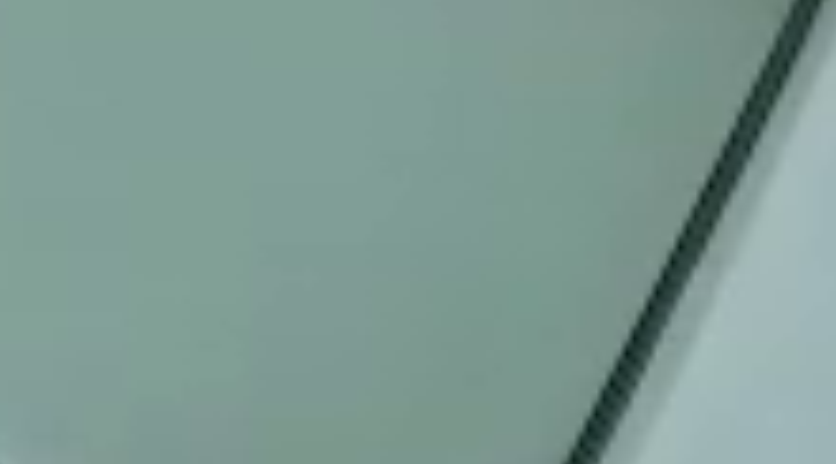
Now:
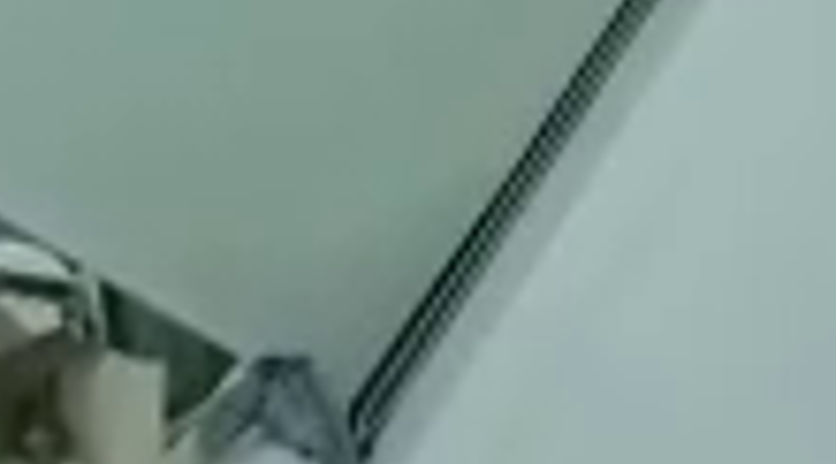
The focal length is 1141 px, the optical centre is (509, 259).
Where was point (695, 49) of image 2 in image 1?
[720, 325]
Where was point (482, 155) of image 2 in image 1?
[544, 436]
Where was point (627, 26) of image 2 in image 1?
[661, 304]
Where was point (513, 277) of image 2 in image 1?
out of view
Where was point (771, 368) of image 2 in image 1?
out of view
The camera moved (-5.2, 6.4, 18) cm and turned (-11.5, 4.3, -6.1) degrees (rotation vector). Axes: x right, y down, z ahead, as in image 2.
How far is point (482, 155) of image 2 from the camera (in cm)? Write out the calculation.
Same point in image 1: (544, 436)
Lens distortion: small
Without the rotation = (544, 436) rotated by (11.5, -4.3, 6.1) degrees = (452, 204)
Shift in y = 204 − 155 = 49 px
Pixels from centre = 204 − 259 = -55 px
Depth = (focal length × move down − pixels from centre × move ahead) ÷ shift = (1141 × 6.4 − (-55) × 18) ÷ 49 = (7302.4 − (-990)) ÷ 49 = 8292.4 ÷ 49 = 169.2 cm
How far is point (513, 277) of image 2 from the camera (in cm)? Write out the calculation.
Same point in image 1: out of view, so can't triangulate
Estimated depth ≈ 149.5 cm
